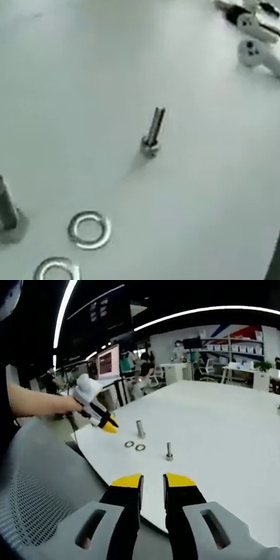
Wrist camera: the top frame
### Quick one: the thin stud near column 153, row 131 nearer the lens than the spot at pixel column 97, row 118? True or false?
True

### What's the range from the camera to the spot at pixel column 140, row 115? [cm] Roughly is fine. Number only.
33

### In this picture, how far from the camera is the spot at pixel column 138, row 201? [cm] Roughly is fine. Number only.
24

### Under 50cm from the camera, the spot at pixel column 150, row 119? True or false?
True

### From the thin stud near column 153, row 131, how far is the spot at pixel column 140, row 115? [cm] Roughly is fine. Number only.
7

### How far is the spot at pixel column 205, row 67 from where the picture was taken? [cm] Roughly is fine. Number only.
47

